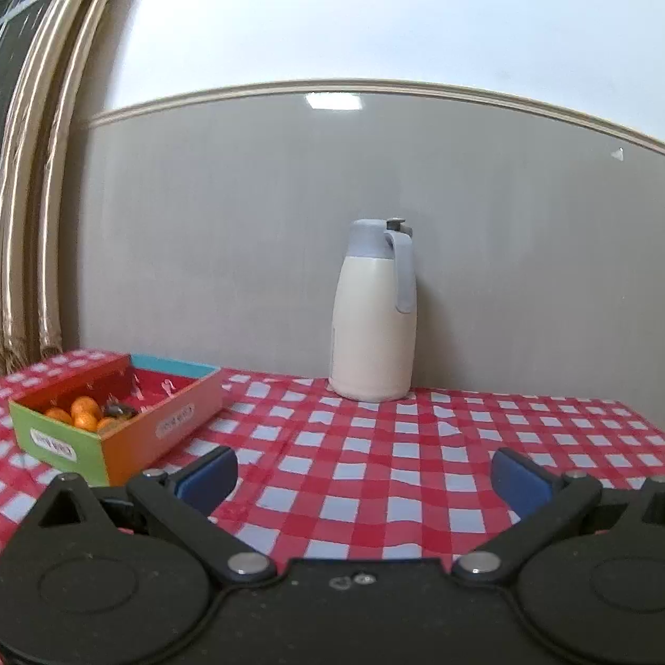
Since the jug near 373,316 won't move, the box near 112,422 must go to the right in the image to meet it.
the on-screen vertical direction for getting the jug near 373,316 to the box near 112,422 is down
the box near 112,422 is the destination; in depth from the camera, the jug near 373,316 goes closer
